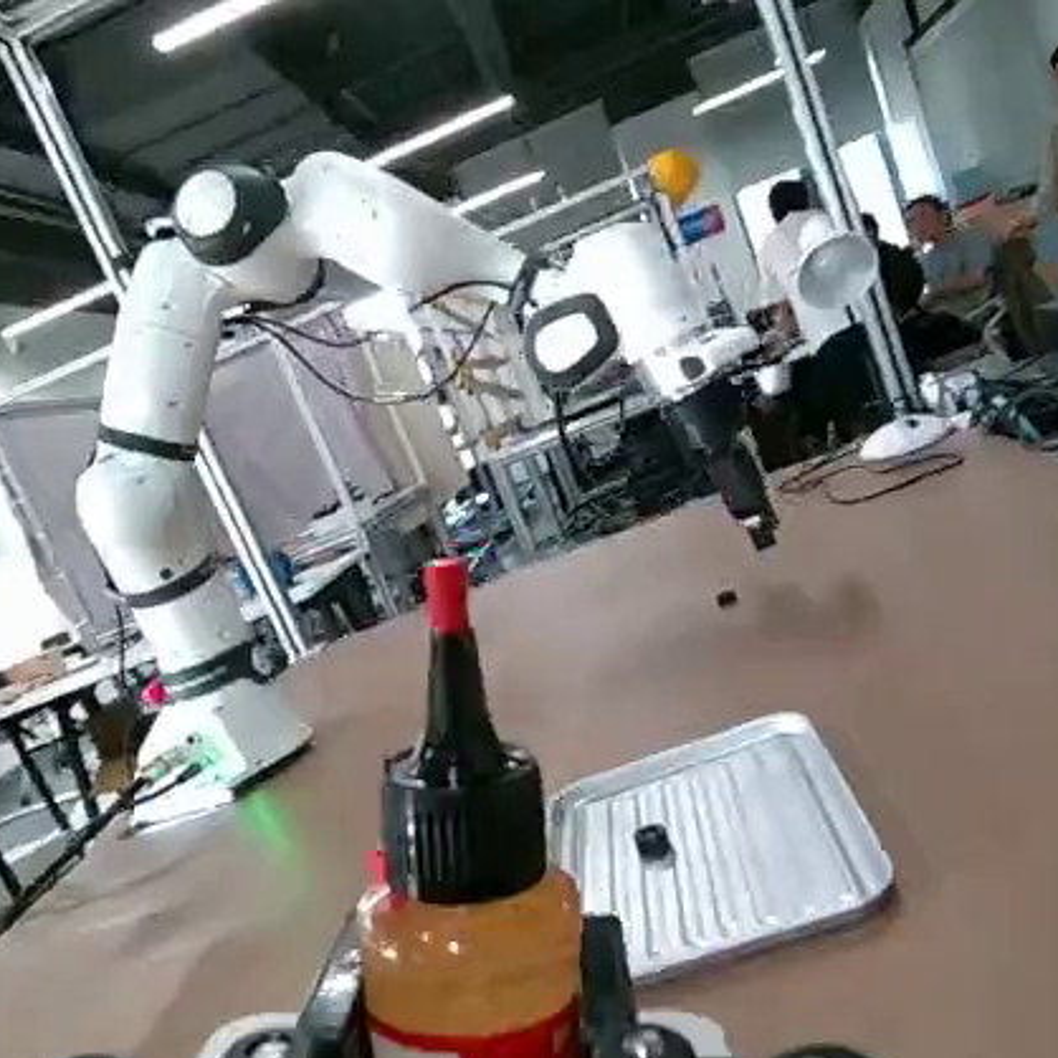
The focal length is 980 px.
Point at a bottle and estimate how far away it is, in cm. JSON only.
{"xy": [469, 935], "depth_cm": 12.4}
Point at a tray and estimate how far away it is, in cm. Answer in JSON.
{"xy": [778, 859], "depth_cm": 55.2}
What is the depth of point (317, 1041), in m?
0.115
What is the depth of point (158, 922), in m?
0.840
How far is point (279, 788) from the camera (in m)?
1.073
